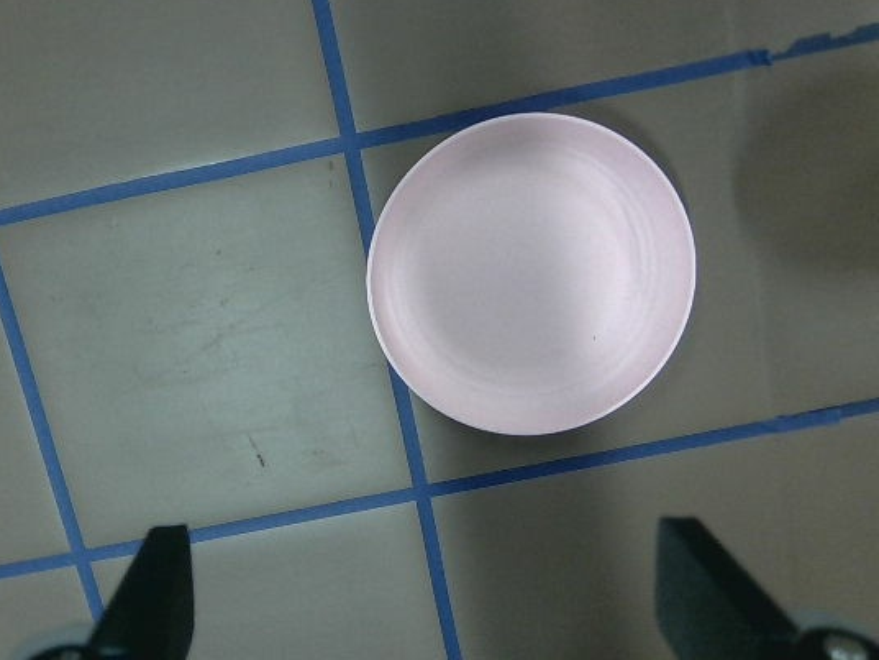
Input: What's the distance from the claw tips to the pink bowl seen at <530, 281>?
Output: 0.341 m
